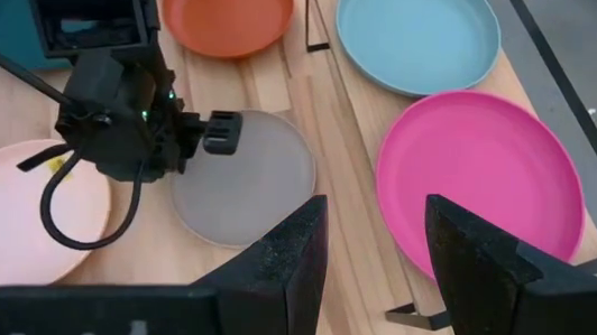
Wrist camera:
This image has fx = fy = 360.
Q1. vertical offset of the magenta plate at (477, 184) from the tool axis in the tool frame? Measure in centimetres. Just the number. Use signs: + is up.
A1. -10.8

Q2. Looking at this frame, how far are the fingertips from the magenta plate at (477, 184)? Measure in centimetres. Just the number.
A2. 28.2

